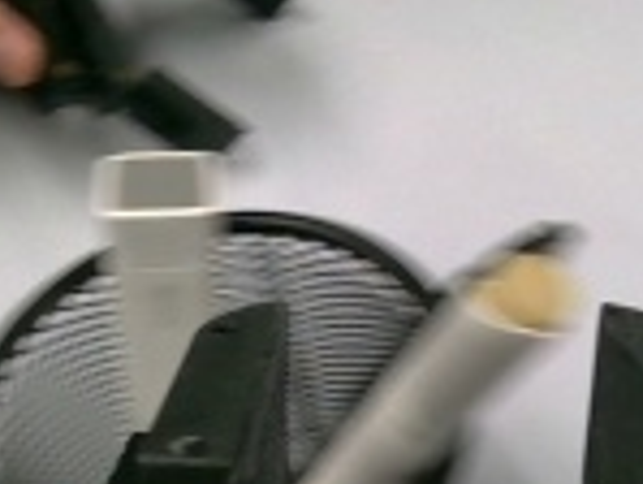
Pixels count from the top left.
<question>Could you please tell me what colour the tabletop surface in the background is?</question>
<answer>Light grey or white</answer>
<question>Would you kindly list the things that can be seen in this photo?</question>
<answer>There is a dark mesh basket, a white square tube, a white round stick with a tan end, black gripper fingers, and part of another black device with a fingertip near it.</answer>
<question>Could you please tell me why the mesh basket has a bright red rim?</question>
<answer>Its rim is actually black.</answer>
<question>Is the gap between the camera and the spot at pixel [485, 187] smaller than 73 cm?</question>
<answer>yes</answer>
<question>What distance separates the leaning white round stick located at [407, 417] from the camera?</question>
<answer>It's about 13.3 cm away.</answer>
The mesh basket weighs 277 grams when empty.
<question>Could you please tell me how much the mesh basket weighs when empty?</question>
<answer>277 grams</answer>
